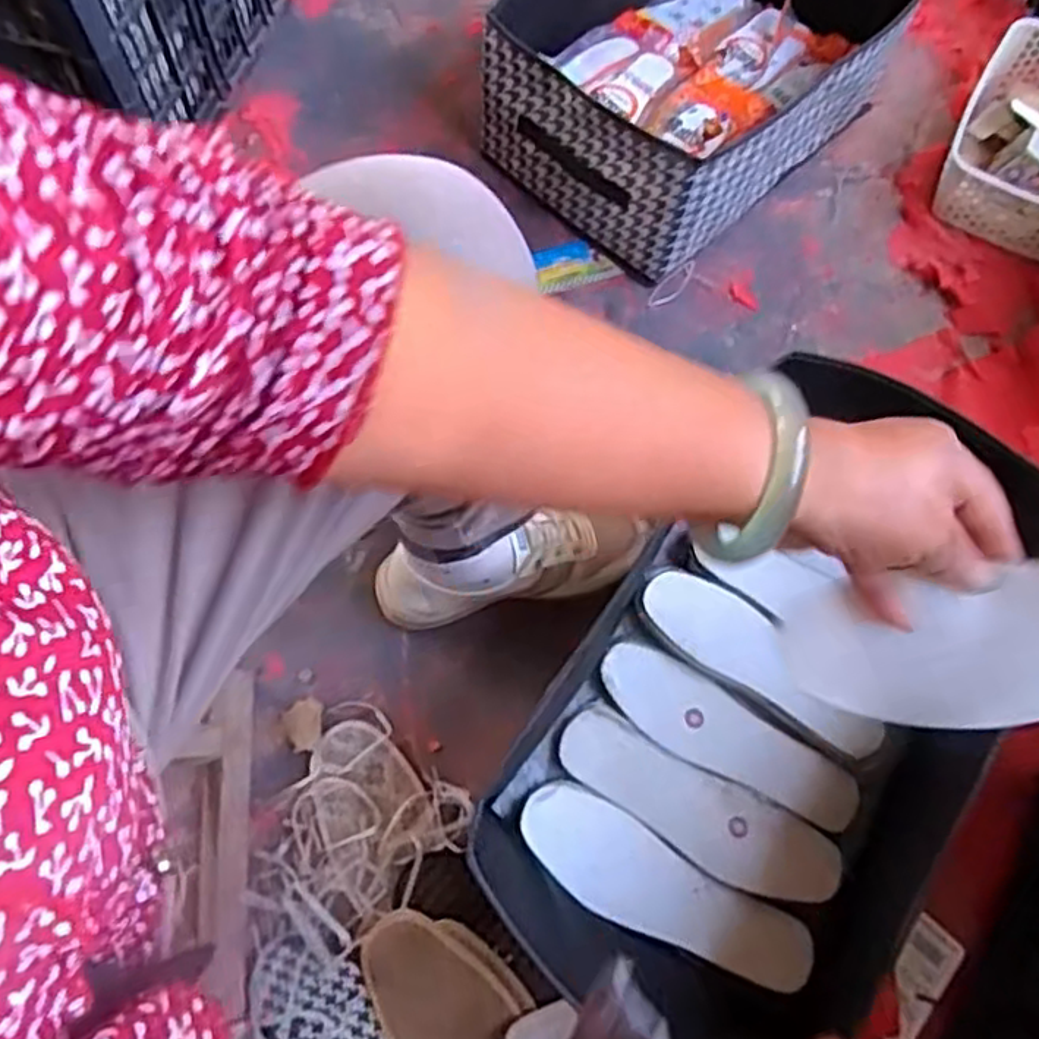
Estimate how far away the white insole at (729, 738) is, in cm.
72.2
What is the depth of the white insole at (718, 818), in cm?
68.9
